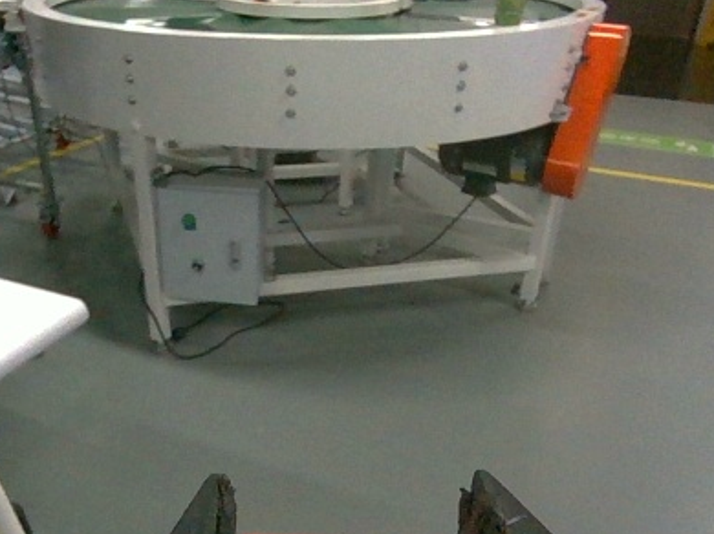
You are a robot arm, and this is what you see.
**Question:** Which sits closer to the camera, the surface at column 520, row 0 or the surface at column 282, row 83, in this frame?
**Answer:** surface at column 282, row 83

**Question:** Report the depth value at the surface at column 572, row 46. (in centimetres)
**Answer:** 194

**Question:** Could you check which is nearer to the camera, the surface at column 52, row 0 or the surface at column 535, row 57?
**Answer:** surface at column 535, row 57

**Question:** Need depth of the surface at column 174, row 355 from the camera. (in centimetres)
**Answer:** 199

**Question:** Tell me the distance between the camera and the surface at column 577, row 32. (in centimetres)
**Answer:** 195

